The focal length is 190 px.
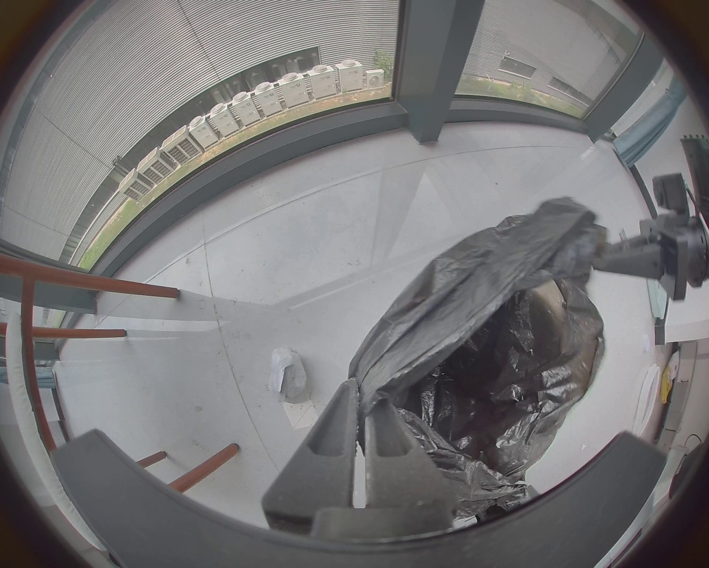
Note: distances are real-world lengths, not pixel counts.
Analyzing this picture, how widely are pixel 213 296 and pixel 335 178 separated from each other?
1.341ft

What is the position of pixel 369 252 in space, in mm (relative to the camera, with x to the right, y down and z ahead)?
(30, -67, 399)

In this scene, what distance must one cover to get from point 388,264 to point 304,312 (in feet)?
0.651

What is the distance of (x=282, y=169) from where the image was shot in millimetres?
439

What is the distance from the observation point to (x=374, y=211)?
41.2cm

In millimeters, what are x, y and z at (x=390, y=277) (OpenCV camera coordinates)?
(73, -15, 390)

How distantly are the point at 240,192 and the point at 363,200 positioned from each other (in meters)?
0.328

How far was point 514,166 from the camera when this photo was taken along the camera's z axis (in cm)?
42.4

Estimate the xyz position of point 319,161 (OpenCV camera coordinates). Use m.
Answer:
(-0.089, -0.315, 0.437)

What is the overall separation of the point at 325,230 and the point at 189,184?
1.372 ft

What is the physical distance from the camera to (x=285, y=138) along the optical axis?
0.391 meters

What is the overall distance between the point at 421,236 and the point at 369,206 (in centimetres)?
13.5

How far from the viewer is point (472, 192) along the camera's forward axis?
413 mm

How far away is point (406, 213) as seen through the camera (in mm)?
409

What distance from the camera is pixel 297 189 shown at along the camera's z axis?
428mm

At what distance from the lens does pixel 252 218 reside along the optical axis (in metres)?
0.422

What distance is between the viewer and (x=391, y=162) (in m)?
0.430

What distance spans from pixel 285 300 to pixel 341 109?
51.0cm
